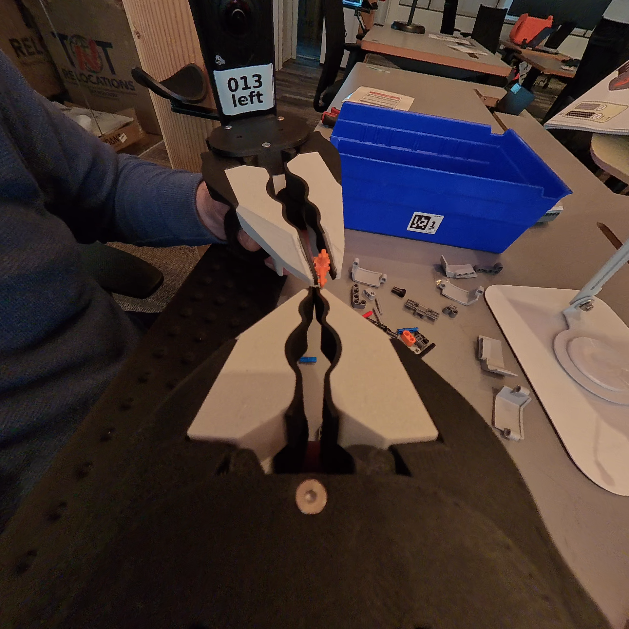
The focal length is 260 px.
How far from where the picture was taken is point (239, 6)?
144 mm

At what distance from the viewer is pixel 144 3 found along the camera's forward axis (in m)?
0.426

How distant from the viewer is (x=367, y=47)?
52.96 inches

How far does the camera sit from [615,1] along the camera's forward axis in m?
4.500

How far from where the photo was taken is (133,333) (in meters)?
0.281

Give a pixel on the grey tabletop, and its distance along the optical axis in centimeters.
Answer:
[462,368], 26.5 centimeters

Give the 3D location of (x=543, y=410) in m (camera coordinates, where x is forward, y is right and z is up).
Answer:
(0.247, 0.214, -0.090)

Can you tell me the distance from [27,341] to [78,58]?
292.3cm

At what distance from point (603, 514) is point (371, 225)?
0.359 metres

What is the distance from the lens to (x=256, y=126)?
196mm

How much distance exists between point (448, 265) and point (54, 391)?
1.397 feet

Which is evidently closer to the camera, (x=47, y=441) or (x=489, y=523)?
(x=489, y=523)

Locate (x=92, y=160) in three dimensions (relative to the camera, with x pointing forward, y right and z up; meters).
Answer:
(0.287, -0.241, 0.168)

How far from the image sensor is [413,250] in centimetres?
37.5

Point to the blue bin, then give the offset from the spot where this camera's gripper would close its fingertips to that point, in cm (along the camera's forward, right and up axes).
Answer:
(442, 183), offset (16.2, 15.1, 14.1)

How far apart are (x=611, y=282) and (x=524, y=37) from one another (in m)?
5.653

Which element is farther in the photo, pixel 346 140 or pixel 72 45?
pixel 72 45

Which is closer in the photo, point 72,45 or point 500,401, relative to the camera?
point 500,401

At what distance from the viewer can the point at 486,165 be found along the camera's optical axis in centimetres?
46.4
